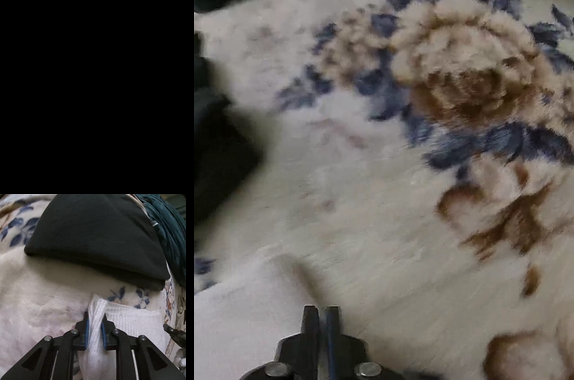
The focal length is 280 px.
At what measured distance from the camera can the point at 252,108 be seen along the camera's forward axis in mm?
178

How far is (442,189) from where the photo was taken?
0.13 meters

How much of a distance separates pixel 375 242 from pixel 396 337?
0.05m

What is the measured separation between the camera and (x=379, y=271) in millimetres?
127

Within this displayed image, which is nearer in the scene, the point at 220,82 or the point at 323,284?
the point at 323,284

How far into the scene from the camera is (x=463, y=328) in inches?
4.37

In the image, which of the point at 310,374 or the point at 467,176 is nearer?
the point at 310,374

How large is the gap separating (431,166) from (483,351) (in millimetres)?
91

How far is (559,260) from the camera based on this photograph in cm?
10.9

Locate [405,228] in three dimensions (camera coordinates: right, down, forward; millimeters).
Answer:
(10, 17, 130)

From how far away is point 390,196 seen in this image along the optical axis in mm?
137

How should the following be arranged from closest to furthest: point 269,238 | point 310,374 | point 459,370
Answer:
1. point 310,374
2. point 459,370
3. point 269,238

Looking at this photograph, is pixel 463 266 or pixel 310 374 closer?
pixel 310 374

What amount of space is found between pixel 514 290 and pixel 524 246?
0.02 metres

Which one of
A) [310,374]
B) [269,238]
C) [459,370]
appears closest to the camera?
[310,374]

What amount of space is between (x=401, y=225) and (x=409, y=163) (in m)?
0.03

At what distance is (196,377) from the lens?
114 millimetres

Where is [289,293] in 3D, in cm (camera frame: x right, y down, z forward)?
(-4.7, 5.2, 12.7)

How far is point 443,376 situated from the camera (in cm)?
10.6

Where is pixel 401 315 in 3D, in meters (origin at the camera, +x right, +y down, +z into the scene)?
(0.010, 0.057, 0.119)

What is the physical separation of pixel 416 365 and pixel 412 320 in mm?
22

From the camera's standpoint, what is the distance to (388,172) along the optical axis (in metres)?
0.14

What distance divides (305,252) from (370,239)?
36 mm
